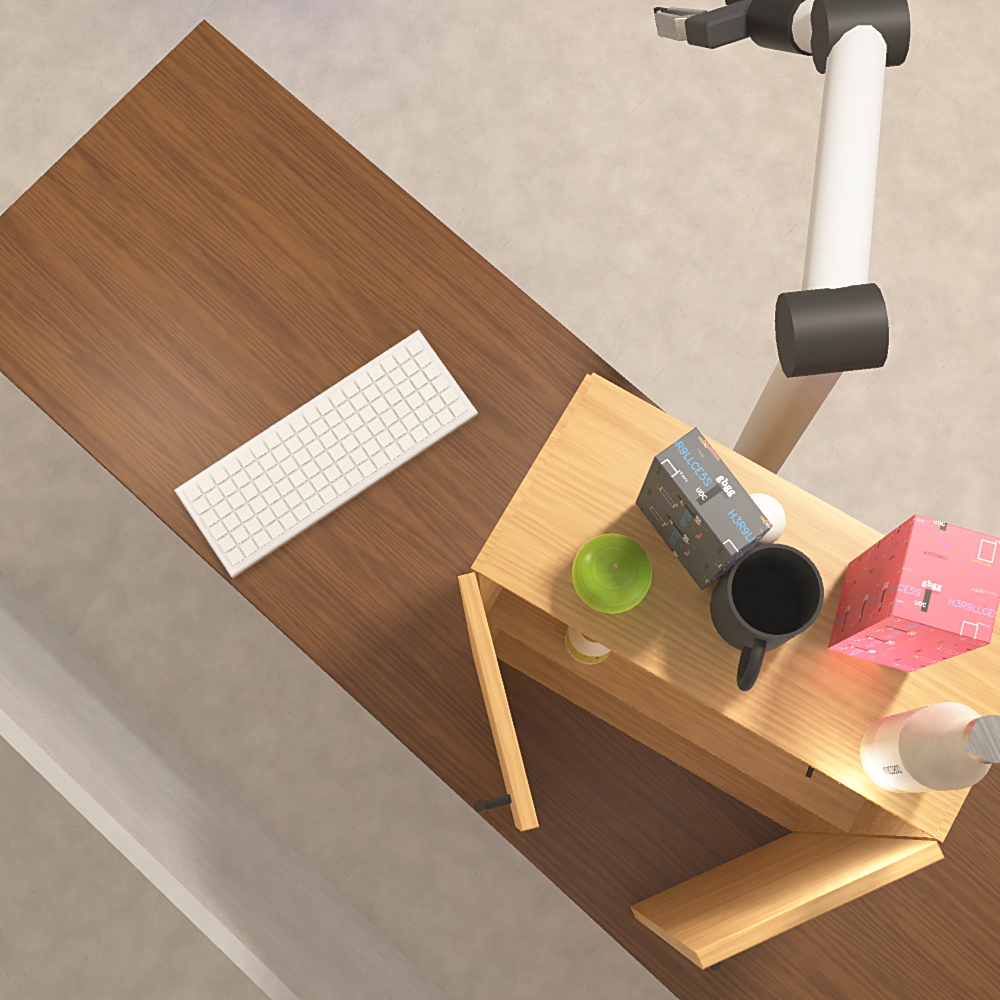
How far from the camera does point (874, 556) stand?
1.089 metres

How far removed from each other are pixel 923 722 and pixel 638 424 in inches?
13.43

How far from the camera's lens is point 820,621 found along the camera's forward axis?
3.860ft

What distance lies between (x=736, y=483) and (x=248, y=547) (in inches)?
34.44

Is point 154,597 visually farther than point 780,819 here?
Yes

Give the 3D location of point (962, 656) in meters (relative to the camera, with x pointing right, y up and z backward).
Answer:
(0.366, -0.124, -1.170)

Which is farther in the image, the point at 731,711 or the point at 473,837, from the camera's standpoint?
the point at 473,837

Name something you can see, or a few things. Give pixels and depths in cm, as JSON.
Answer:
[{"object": "box", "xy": [919, 596], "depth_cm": 98.2}, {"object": "mug", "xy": [765, 603], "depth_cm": 117.5}]

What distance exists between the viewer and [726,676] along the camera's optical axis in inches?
45.96

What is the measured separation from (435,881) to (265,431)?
3.503 ft

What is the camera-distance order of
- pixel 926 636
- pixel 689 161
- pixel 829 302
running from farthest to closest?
pixel 689 161
pixel 829 302
pixel 926 636

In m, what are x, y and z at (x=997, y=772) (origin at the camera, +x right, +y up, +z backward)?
(0.583, -0.319, -1.733)

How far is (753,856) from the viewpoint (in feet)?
5.390

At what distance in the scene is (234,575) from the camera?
1.773 m

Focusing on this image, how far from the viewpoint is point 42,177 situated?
1.893 meters

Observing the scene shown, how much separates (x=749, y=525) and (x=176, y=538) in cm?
181.8

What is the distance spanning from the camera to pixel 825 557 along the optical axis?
1187 mm

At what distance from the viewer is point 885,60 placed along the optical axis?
1.326 meters
